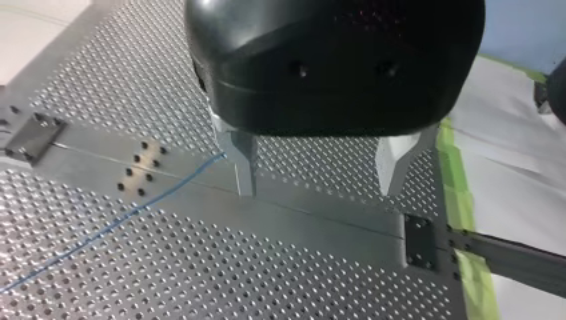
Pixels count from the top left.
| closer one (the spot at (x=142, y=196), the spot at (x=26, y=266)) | the spot at (x=26, y=266) |
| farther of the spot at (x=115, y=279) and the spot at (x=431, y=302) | the spot at (x=431, y=302) |
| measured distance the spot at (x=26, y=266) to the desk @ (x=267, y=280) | 30.4 cm |
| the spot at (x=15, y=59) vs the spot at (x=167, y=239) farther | the spot at (x=15, y=59) |
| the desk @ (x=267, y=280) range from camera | 56.0 cm |
